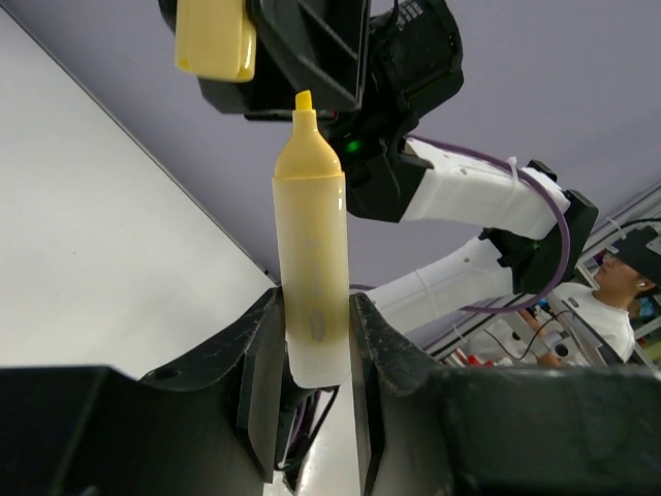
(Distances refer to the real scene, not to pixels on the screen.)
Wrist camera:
The direct distance between the point at x=270, y=453 and the point at x=574, y=216 works out to 15.7 inches.
Straight-line distance, the point at x=150, y=292 to the point at x=583, y=138: 27.9 inches.
The extra depth of the point at x=583, y=138 over the point at x=270, y=453 is 22.4 inches.
